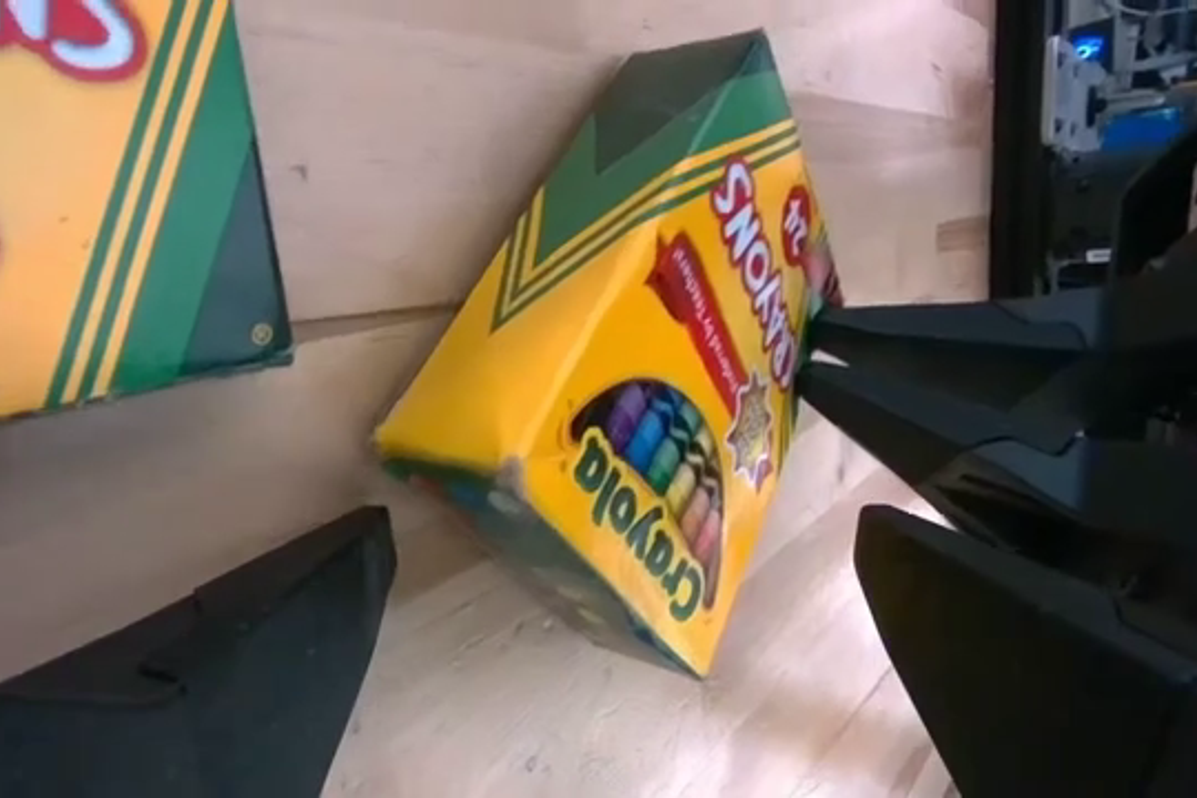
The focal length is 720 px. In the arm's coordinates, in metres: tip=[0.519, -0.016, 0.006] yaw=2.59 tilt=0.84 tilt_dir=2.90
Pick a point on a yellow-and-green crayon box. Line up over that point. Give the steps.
Yellow-and-green crayon box: at (643, 422)
Where the gripper would land: (626, 530)
Gap right in the picture: about 0.003 m
Gap up in the picture: about 0.016 m
Picture right, in the arm's axes = (cos(yaw), sin(yaw)) = (cos(2.59), sin(2.59)) = (-0.852, 0.524)
Picture up, in the arm's axes = (-sin(yaw), cos(yaw)) = (-0.524, -0.852)
Move = gap right * picture right + gap up * picture up = 0.003 * (-0.852, 0.524) + 0.016 * (-0.524, -0.852) = (-0.011, -0.012) m
Target = tip + move = (0.519, -0.016) + (-0.011, -0.012) = (0.508, -0.028) m
Length of the move = sqrt((-0.011)^2 + (-0.012)^2) = 0.016 m
Lined up to begin with (within 0.02 m)? 0.016 < 0.02, so yes
